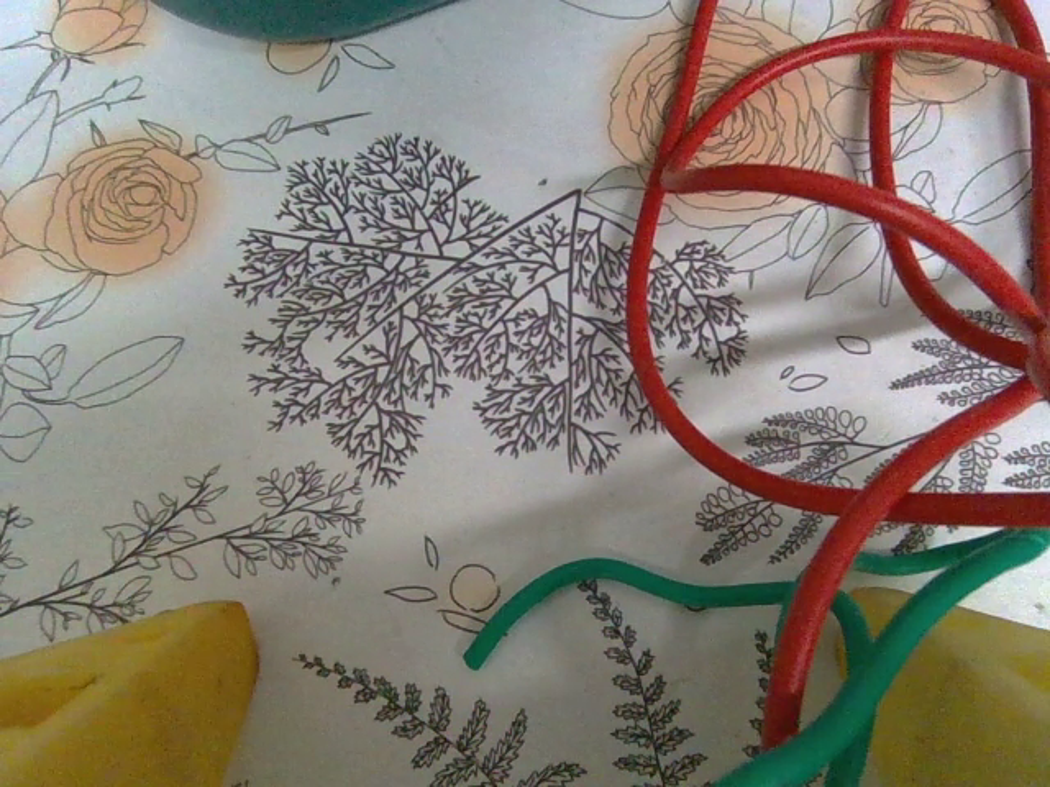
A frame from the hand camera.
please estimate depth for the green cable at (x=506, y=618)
Maybe 9.5 cm.
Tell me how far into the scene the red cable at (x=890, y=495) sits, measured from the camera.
6.8 cm or so.
